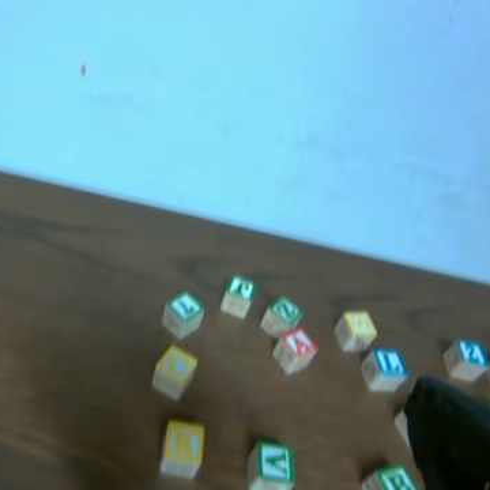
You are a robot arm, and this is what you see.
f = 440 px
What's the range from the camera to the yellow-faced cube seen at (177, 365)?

That's 405mm.

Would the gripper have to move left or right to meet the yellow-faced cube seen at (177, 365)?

My answer: left.

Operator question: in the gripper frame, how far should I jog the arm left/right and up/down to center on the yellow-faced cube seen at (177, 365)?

It's 12mm left and 205mm down in the gripper's frame.

